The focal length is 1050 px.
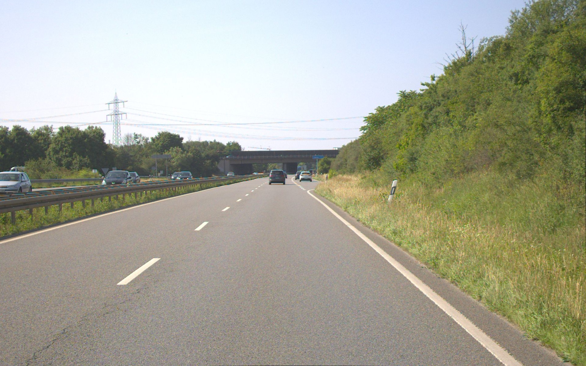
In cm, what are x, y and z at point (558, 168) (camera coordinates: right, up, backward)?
(668, 26, -2614)

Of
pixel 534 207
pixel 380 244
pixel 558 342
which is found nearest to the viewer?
pixel 558 342

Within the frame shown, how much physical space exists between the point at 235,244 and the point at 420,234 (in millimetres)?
3706

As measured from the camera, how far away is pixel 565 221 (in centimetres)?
2099

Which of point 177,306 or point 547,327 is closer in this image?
point 547,327

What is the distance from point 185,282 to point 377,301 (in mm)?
2964

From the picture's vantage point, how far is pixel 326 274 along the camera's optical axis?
584 inches

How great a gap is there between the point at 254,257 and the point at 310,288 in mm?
4754

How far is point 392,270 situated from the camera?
15327 millimetres

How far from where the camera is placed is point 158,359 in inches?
323

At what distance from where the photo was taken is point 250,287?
13.1m

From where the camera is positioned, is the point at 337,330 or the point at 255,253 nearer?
the point at 337,330

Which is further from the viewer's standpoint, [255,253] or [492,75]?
[492,75]

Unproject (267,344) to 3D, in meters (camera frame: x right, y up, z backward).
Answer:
(-0.21, -1.41, -8.95)

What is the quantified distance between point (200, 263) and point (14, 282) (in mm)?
3457

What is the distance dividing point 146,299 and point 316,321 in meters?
2.51

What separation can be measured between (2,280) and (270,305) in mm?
4524

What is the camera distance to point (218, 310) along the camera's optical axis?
1101cm

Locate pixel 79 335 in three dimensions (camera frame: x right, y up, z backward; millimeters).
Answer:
(-1888, -1388, -9341)

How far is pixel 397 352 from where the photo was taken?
28.8 feet

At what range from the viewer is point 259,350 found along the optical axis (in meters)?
8.61

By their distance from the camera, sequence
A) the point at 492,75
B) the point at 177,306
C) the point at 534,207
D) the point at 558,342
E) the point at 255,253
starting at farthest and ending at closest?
the point at 492,75
the point at 534,207
the point at 255,253
the point at 177,306
the point at 558,342

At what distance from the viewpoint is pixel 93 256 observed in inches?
692
